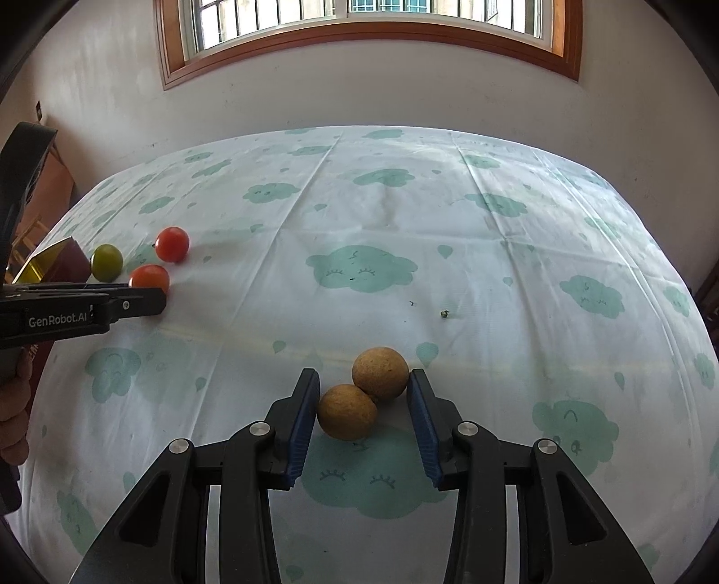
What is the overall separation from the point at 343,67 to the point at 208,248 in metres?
0.807

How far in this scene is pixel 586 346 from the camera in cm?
13.1

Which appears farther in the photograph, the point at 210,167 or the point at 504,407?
the point at 210,167

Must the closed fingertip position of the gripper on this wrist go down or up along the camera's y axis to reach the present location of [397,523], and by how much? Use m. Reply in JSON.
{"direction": "down", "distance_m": 0.052}

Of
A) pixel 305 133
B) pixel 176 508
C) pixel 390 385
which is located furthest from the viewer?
pixel 305 133

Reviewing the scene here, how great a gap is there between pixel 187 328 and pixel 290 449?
12.6 cm

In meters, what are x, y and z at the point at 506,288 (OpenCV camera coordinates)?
(0.097, -0.011, 0.165)

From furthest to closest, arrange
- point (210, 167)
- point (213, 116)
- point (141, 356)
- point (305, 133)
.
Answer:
point (213, 116)
point (305, 133)
point (210, 167)
point (141, 356)

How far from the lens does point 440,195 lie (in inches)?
9.60

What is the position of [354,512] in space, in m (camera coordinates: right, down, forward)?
(-0.002, 0.085, 0.090)

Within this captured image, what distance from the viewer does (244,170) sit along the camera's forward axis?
31.4cm

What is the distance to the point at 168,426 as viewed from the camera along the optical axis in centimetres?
11.0

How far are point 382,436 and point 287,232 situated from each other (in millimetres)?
166

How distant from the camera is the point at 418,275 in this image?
17.4 centimetres

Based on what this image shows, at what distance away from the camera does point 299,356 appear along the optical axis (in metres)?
0.139

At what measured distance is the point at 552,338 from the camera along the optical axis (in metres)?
0.138

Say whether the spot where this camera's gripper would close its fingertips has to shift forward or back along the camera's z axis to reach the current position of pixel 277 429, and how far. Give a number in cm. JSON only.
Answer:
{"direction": "back", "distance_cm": 5.3}

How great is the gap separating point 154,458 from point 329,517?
95mm

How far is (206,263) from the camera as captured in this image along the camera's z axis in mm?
193

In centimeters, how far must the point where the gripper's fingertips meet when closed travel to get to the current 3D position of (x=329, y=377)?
1.6

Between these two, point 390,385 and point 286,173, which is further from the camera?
point 286,173

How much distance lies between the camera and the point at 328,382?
12.9cm

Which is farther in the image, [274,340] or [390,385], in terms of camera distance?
[274,340]

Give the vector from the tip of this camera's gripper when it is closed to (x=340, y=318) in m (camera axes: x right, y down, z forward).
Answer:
(-0.012, -0.028, 0.025)

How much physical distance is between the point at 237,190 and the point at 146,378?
0.751ft

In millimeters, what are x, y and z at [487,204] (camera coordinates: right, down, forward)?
(123, -96, 235)

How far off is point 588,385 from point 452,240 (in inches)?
5.55
